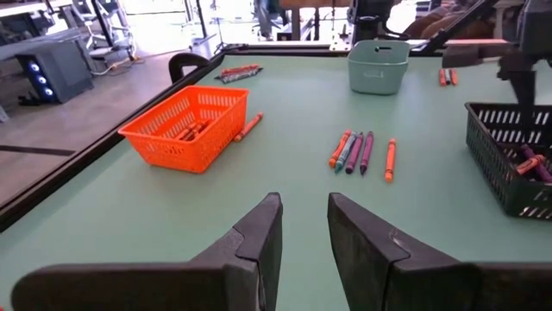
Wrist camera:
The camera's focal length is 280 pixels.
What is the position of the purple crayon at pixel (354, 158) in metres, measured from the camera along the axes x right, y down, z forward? [0.091, 0.000, 0.339]
